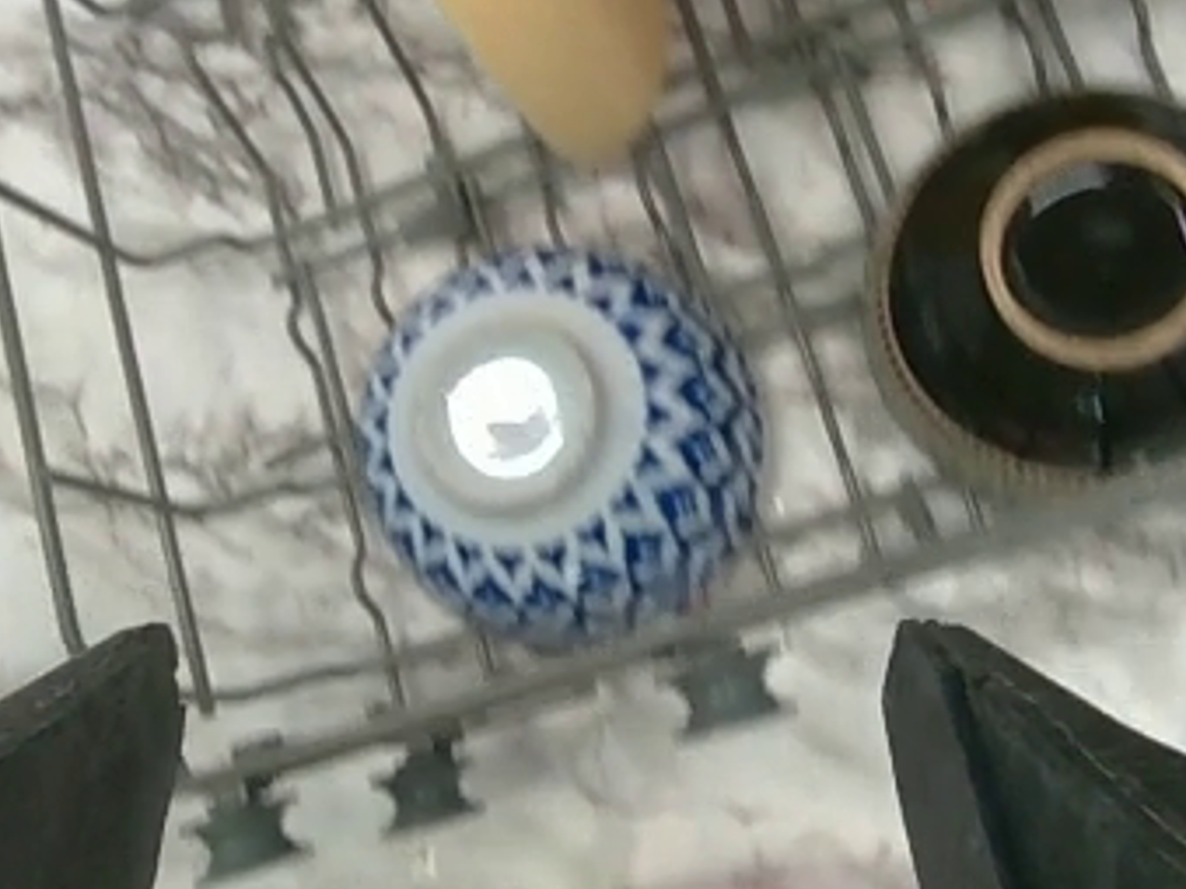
Q: Using clock directions with 12 straight ahead, is the rack at (229, 134) nearer 9 o'clock or 3 o'clock for someone in front of the camera facing it?
A: 3 o'clock.
Q: Say someone nudges the dark brown bowl at (1086, 267) straight toward the middle of the picture. Would it slide right or left?
A: Left.
